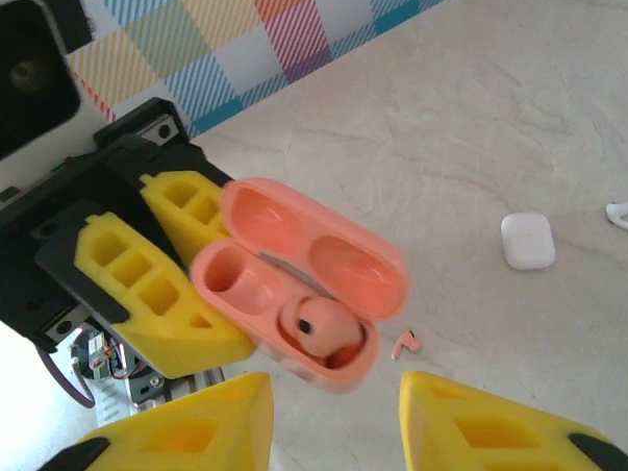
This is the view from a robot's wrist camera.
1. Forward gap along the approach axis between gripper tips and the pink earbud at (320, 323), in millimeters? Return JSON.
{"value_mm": 16}
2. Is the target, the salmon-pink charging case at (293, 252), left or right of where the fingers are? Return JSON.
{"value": "left"}
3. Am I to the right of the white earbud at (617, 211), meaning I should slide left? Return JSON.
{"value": false}
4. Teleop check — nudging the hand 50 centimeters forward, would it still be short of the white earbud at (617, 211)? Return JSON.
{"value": false}
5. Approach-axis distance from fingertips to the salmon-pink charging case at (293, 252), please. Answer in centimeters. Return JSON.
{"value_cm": 3.5}
